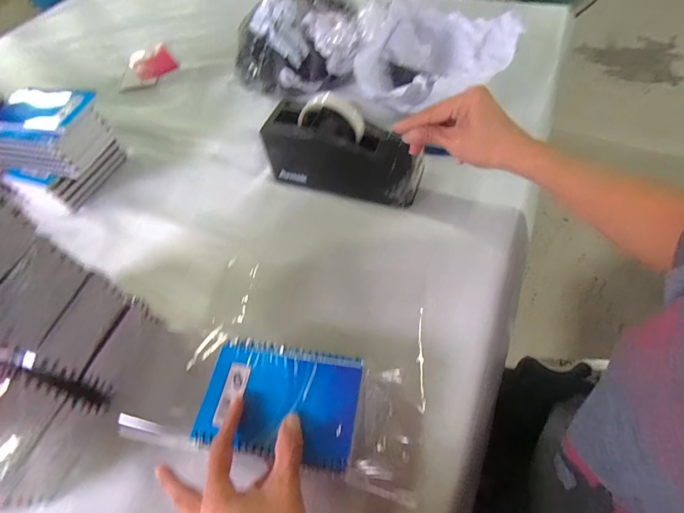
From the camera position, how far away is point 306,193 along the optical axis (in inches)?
20.33

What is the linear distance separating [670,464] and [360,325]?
258 mm

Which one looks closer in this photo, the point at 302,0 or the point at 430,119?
the point at 430,119

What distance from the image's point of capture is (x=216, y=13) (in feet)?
3.093

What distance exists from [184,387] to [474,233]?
1.207ft

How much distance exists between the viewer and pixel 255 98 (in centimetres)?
63.3

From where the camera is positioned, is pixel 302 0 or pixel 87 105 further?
pixel 302 0

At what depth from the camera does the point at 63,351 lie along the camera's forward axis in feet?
1.063

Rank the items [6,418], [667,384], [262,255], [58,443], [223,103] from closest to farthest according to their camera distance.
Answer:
[667,384] < [6,418] < [58,443] < [262,255] < [223,103]

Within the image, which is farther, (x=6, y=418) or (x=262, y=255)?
(x=262, y=255)

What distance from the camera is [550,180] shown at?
354 mm

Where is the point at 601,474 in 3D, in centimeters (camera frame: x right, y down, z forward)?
(18.0, 15.2, 25.8)

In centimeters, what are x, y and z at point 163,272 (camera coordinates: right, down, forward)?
(-22.4, 2.0, 46.8)

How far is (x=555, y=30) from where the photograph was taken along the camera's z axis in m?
0.777

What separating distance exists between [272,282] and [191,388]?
14.1 centimetres

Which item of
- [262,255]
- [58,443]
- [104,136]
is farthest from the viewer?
[104,136]

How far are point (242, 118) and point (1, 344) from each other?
18.15 inches

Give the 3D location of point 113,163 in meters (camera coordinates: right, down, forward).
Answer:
(-0.364, -0.148, 0.593)

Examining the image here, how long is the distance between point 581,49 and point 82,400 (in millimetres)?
2462

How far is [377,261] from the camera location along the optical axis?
0.448 metres

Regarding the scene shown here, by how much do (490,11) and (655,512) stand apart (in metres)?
0.870

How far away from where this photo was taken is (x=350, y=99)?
67.1 cm

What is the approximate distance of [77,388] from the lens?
0.340 m
